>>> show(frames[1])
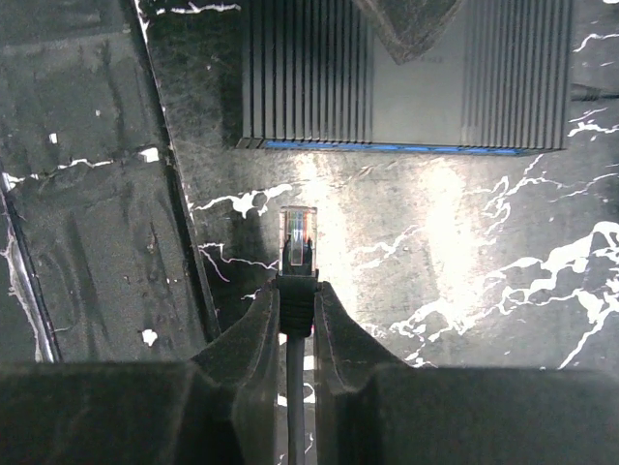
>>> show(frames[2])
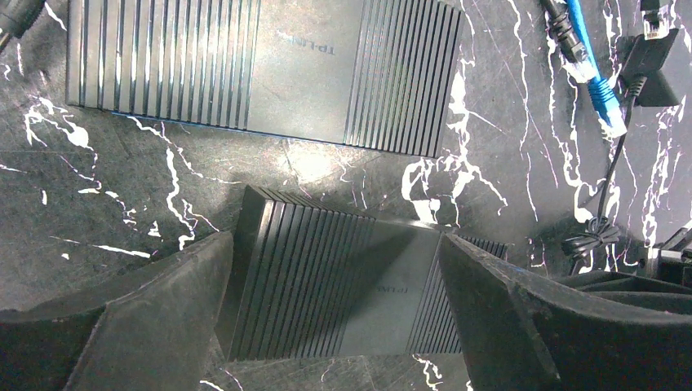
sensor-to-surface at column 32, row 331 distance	5.4 cm
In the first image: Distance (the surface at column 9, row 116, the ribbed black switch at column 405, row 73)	15.6 cm
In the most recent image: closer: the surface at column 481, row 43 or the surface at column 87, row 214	the surface at column 87, row 214
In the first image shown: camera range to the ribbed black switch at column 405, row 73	16.4 cm
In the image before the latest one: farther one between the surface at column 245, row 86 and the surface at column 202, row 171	the surface at column 202, row 171
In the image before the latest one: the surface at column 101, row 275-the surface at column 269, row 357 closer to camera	the surface at column 269, row 357
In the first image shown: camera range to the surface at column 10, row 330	16.5 cm
